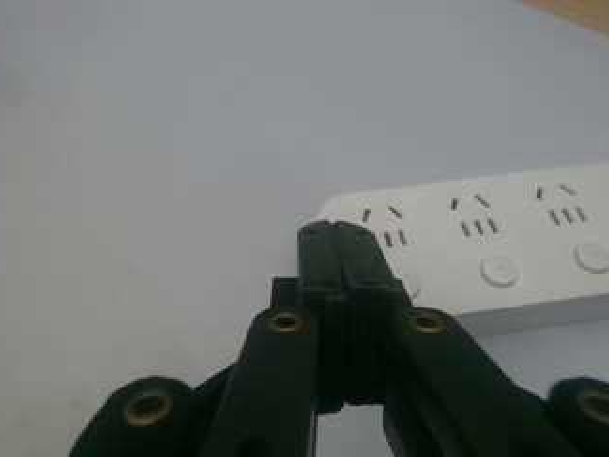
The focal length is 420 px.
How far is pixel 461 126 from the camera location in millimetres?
267

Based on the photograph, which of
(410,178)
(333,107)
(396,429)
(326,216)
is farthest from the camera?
(333,107)

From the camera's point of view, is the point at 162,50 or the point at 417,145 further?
the point at 162,50

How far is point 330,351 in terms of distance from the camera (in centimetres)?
7.9

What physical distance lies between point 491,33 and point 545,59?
45mm

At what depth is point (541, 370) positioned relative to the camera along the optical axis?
0.185 metres

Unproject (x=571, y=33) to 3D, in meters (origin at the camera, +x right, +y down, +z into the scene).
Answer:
(0.201, -0.147, 0.318)

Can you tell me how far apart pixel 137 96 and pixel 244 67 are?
0.262 ft

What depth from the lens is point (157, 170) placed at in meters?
0.250

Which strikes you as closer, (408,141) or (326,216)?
(326,216)

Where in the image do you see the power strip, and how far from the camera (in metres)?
(541,244), 0.184 metres

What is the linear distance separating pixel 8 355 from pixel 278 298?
0.174 m

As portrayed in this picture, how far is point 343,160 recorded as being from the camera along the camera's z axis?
0.830 feet

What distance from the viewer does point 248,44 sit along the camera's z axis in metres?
0.319

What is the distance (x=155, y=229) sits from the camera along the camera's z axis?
8.95 inches

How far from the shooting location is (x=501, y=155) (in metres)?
0.253

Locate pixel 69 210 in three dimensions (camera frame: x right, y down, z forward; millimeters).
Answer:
(-137, -11, 235)

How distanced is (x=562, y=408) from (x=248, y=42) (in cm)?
32.4
